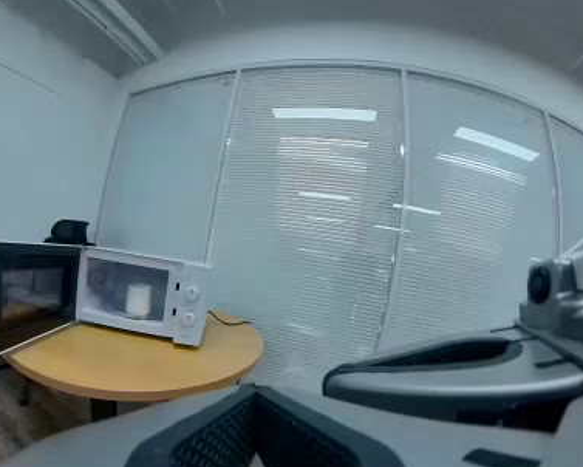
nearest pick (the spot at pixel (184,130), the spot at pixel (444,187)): The spot at pixel (444,187)
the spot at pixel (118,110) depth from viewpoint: 1.78 m
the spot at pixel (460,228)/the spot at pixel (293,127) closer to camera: The spot at pixel (460,228)
